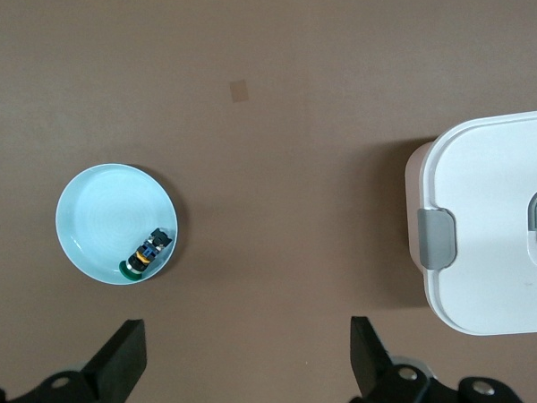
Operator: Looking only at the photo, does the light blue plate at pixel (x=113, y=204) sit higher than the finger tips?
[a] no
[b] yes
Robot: b
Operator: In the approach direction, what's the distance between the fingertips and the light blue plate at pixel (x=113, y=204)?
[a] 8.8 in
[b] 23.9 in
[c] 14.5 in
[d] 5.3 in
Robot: c
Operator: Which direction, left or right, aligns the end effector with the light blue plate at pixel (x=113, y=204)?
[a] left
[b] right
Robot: a
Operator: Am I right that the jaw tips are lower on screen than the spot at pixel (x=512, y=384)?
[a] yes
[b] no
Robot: b
